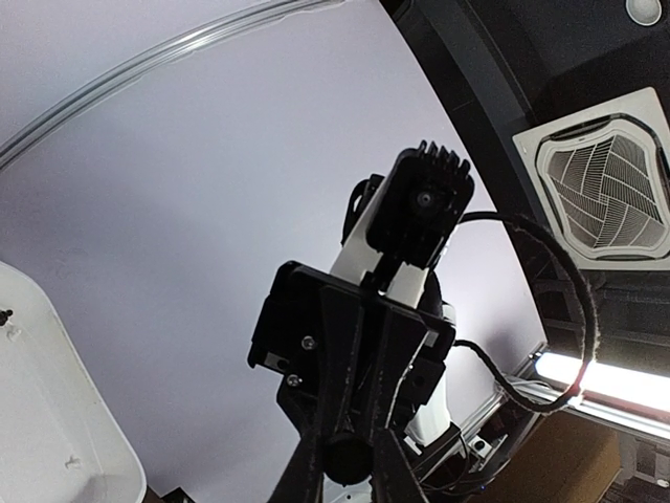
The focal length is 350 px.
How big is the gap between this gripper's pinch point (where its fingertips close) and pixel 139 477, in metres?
0.447

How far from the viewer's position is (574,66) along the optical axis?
133.0 cm

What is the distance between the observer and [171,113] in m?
0.548

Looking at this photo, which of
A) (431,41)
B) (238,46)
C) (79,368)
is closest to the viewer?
(79,368)

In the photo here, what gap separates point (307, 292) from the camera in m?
0.167

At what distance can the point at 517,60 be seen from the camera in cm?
159.0

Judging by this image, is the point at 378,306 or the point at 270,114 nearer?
the point at 378,306

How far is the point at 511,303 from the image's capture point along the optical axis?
88.4 centimetres

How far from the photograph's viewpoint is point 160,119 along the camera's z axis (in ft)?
1.775

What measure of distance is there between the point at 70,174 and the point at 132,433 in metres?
0.478

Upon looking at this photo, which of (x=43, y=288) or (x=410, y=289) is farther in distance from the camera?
(x=43, y=288)

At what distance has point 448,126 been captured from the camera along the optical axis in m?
0.777

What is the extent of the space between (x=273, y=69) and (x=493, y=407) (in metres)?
0.986

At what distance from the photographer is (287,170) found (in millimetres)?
630

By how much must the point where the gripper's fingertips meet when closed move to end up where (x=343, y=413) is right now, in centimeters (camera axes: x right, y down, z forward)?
(-0.1, -0.6, 1.1)

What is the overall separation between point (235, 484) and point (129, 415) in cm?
24.7

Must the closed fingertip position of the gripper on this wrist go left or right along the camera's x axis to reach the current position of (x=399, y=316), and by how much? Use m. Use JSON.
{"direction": "right", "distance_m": 0.024}

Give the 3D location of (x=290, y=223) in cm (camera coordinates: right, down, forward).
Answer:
(-9.8, -6.9, 63.2)

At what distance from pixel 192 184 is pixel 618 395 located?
0.903 metres

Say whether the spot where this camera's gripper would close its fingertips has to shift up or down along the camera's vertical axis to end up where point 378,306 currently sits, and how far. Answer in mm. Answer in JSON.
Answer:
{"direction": "up", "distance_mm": 33}

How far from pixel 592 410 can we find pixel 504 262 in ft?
1.459

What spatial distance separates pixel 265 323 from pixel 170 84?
59.0 cm

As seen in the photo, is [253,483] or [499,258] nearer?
[253,483]

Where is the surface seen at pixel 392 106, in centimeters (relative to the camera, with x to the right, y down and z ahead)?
(10.5, -34.2, 71.9)

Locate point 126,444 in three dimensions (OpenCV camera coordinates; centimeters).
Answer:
(-30.4, 25.4, 38.0)

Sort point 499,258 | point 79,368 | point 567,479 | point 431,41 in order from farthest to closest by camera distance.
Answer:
point 431,41 > point 567,479 > point 499,258 > point 79,368

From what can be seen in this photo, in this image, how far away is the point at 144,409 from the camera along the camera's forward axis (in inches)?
20.66
